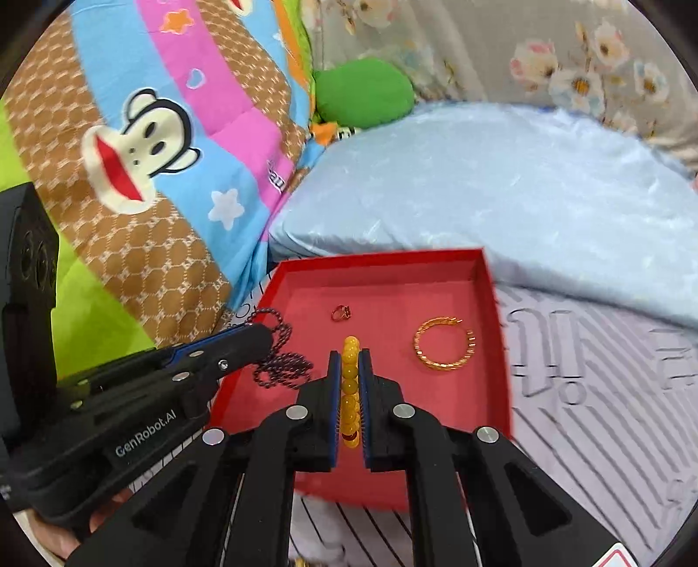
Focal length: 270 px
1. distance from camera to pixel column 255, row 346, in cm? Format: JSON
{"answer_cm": 13.5}
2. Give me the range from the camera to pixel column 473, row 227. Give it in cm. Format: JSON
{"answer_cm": 30.3}
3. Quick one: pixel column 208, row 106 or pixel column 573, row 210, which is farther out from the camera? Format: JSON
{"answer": "pixel column 208, row 106"}
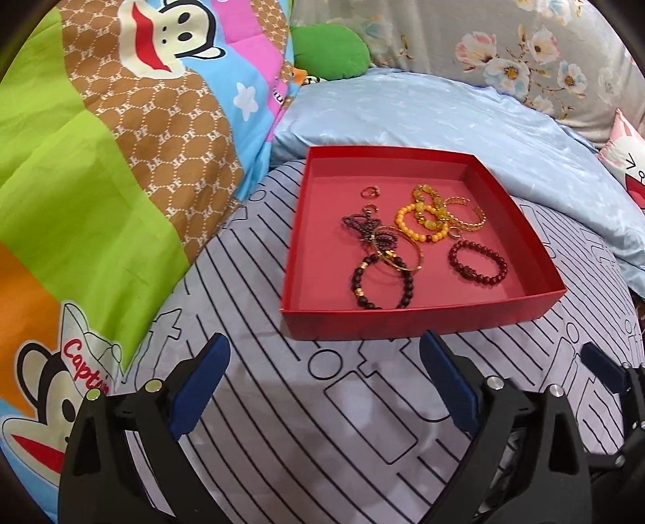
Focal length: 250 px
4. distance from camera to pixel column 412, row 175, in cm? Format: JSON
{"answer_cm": 32.3}
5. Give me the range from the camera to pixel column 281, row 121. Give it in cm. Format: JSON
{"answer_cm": 40.5}
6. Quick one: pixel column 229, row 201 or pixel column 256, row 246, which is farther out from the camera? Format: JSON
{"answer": "pixel column 229, row 201"}
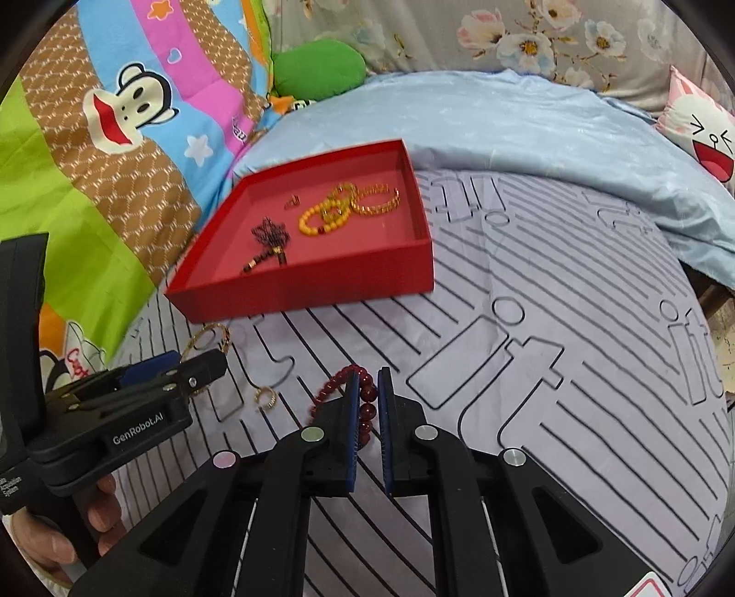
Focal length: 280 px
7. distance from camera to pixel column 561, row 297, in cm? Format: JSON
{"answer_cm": 18.9}
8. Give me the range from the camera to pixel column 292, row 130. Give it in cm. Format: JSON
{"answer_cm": 51.7}
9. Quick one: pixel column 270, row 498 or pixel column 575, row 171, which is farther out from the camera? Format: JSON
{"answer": "pixel column 575, row 171"}
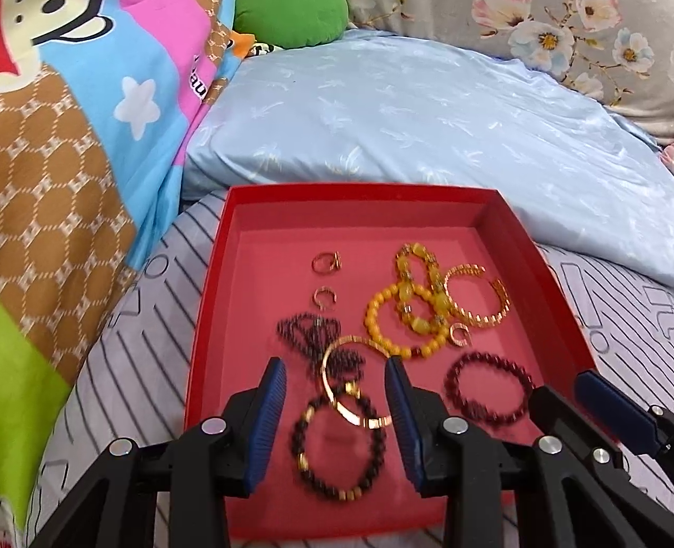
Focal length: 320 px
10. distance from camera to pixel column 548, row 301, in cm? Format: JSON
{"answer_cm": 20.5}
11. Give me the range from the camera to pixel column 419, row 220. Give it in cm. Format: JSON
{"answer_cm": 28.9}
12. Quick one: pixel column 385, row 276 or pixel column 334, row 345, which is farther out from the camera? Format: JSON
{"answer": "pixel column 385, row 276"}
